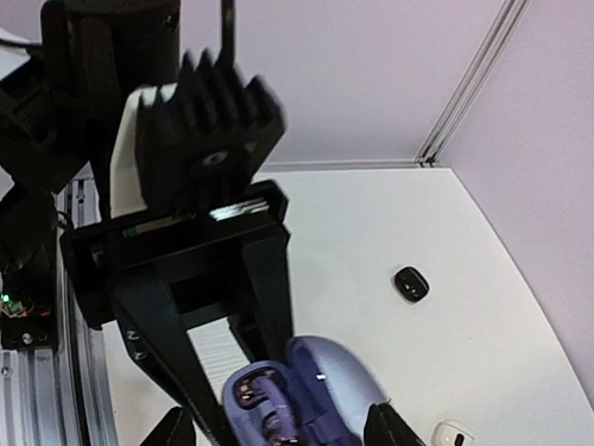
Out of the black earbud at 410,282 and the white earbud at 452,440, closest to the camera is the white earbud.
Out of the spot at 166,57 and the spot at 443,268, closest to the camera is the spot at 166,57.
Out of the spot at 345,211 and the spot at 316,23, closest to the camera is the spot at 316,23.
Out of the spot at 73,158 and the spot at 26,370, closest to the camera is the spot at 73,158.
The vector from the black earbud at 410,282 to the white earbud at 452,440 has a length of 23.4cm.
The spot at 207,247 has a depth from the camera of 15.6cm.
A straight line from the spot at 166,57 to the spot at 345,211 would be 50.3cm long.
